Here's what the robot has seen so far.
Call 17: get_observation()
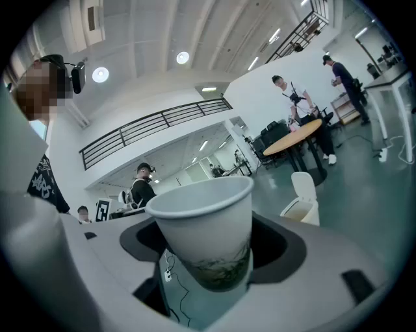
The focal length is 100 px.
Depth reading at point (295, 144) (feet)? approx. 3.2 ft
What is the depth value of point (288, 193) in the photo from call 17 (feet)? approx. 4.0 ft
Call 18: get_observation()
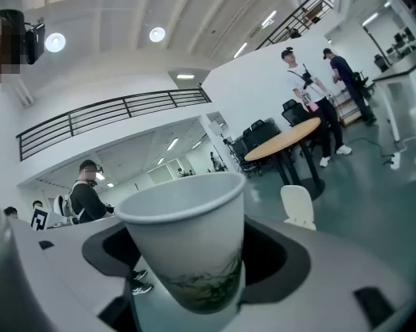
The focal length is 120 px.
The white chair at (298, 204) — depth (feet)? approx. 1.8 ft
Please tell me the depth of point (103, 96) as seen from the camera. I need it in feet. approx. 7.2 ft
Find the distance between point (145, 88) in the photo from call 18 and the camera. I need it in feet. approx. 9.8 ft
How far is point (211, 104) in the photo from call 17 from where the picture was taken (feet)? approx. 12.6 ft
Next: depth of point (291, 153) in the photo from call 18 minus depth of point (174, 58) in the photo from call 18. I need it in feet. approx. -3.6 ft
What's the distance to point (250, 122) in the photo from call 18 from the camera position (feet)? approx. 11.4 ft
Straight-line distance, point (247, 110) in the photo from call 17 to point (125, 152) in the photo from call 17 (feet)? approx. 14.4 ft
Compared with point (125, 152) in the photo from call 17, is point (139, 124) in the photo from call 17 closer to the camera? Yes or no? no
